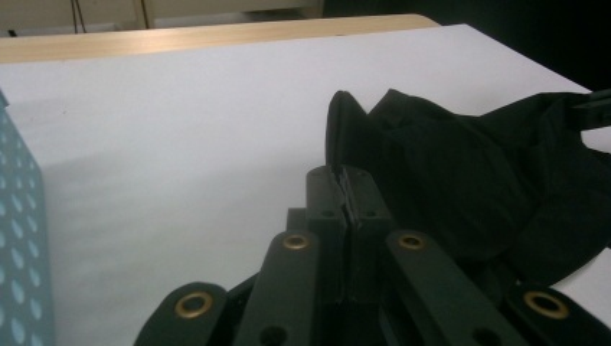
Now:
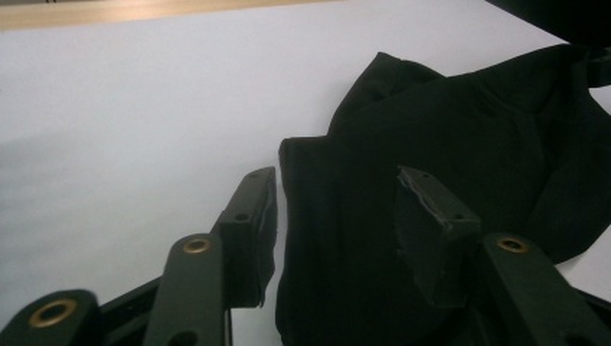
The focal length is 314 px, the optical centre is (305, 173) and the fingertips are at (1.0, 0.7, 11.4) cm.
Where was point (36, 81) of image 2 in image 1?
[93, 105]
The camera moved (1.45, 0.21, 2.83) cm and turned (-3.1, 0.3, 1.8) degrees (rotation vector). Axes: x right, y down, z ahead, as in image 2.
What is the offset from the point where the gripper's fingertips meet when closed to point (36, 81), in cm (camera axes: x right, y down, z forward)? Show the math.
Same point in image 1: (93, 105)
Lens distortion: small
With the camera's turn undone = (93, 105) rotated by (3.1, -0.3, -1.8) degrees = (86, 94)
Disparity in x = 86 - 36 = 50 px
Pixels from centre = 86 - 305 = -219 px
Depth = (focal length × move right - pixels from centre × move ahead) / disparity = (314 × 1.45 - (-219) × 2.83) / 50 = (455.3 - (-619.77)) / 50 = 1075.07 / 50 = 21.5 cm
Right of the camera ≈ -18.6 cm
Down from the camera ≈ -6.4 cm
Offset = (right, down, depth) - fingertips = (-18.6, -6.4, 21.5) - (1.0, 0.7, 11.4) = (-19.6, -7.1, 10.1) cm
Between the fingers? no
